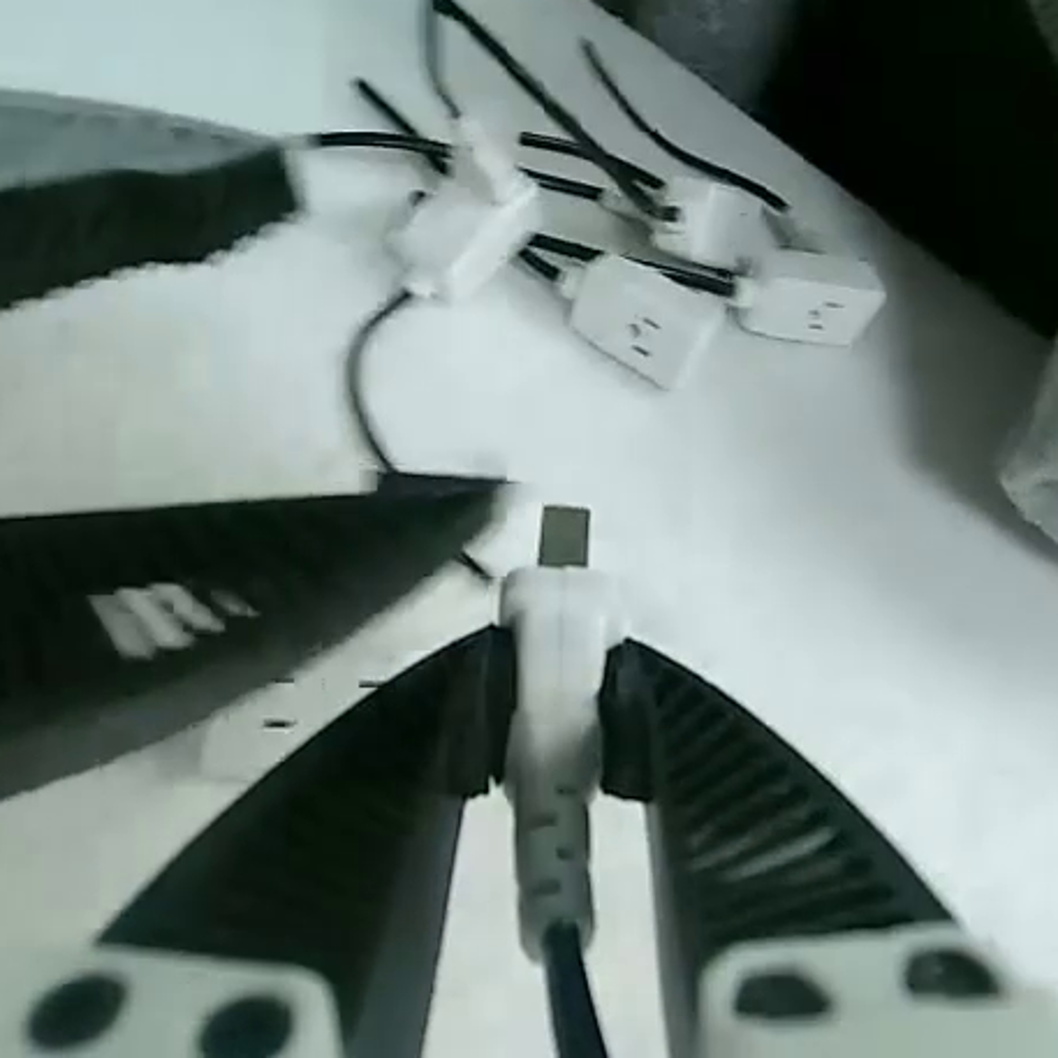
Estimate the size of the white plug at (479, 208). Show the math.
Real span ≈ 5.7 cm
Opposite edges: (427, 296), (509, 158)
Apparent span = √((509 − 427)² + (296 − 158)²) = 161 px
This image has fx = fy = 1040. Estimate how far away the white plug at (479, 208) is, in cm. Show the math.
Distance = focal length × real span ÷ apparent span = 1040 × 5.7 ÷ 161 = 36.8 cm
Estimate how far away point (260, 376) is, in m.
0.325
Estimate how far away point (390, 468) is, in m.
0.314
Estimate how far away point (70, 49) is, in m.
0.374
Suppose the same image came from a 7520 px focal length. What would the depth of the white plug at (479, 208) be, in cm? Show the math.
Distance = focal length × real span ÷ apparent span = 7520 × 5.7 ÷ 161 = 266.2 cm
